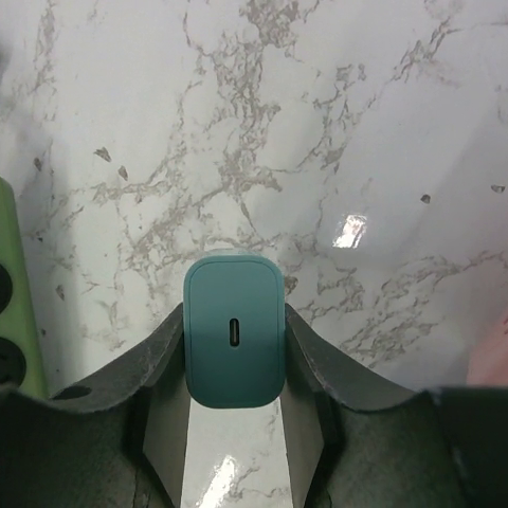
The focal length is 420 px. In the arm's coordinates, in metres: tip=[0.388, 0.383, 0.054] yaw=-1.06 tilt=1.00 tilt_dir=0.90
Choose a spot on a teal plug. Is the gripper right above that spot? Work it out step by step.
Teal plug: pixel (234, 291)
Spot straight below the gripper: (279, 303)
Error right in the image ≈ 0.013 m (measured in the arm's xy plane; from this camera angle, the point appears left of the landing spot)
Error up in the image ≈ 0.009 m
Image right, in the arm's axes = (cos(yaw), sin(yaw)) = (cos(-1.06), sin(-1.06)) = (0.489, -0.872)
Image up, in the arm's axes = (-sin(yaw), cos(yaw)) = (0.872, 0.489)
Move = error right · image right + error up · image up = 0.013 · (0.489, -0.872) + 0.009 · (0.872, 0.489) = (0.014, -0.007) m
Target = tip + move = (0.388, 0.383) + (0.014, -0.007) = (0.402, 0.376) m
Length of the move = √(0.014² + (-0.007)²) = 0.016 m
Lined up (within 0.02 m)? 0.016 < 0.02, so yes
